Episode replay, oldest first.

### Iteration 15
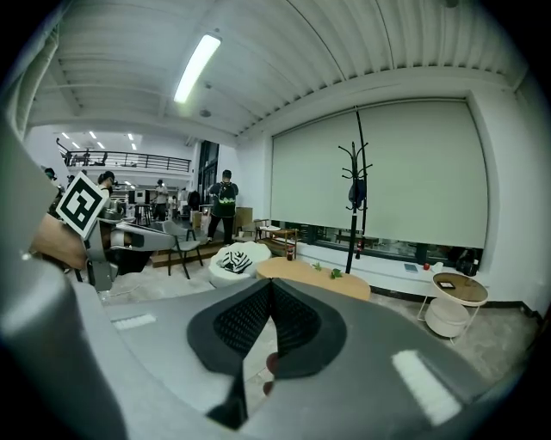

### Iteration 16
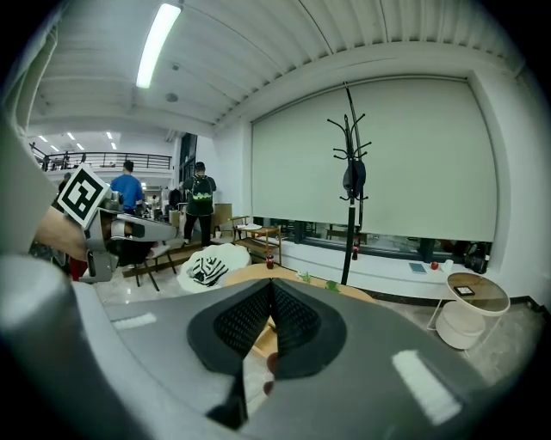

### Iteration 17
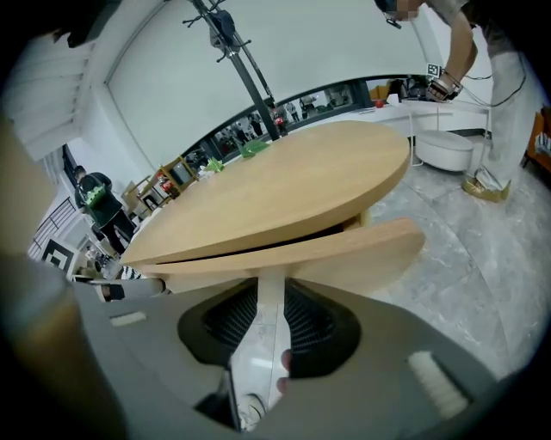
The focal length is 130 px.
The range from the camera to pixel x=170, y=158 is 4.1 feet.
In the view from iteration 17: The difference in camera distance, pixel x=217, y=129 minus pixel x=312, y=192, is 3.3 feet.
